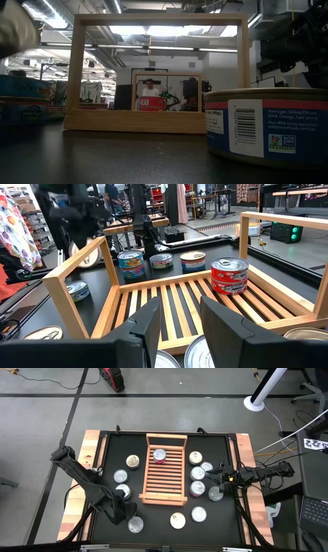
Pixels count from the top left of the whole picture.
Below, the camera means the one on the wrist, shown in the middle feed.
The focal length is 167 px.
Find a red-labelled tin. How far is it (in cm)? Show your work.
Pixel: (229, 276)
Endpoints: (211, 269), (247, 269)
Size in the image = 247 - 211 = 36 px
Real size ≈ 8.0 cm
Depth = focal length * real size / size in the image = 167 * 8.0 / 36 = 37.1 cm
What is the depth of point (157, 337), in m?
0.092
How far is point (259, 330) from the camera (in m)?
0.061
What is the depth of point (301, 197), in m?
2.504
